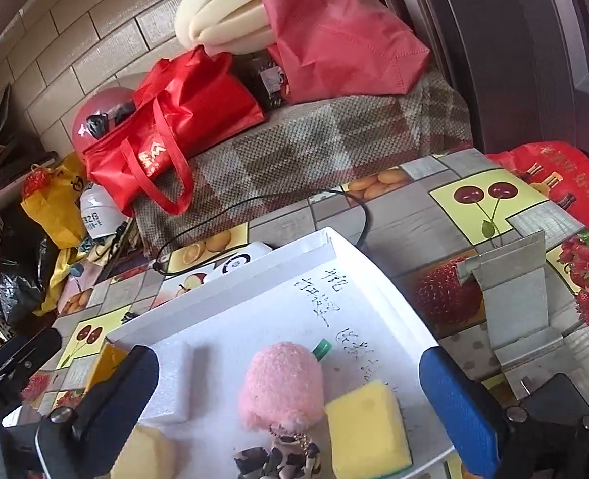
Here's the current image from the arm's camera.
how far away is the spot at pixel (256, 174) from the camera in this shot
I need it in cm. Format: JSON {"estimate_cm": 58.5}
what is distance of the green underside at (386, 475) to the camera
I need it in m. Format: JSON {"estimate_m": 0.132}
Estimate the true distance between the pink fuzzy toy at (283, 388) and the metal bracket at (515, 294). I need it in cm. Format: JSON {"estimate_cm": 17.3}
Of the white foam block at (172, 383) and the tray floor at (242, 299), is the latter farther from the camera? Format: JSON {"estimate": true}
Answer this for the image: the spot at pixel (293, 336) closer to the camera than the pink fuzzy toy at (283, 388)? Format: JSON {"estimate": false}
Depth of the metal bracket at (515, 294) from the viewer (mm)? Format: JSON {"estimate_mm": 176}
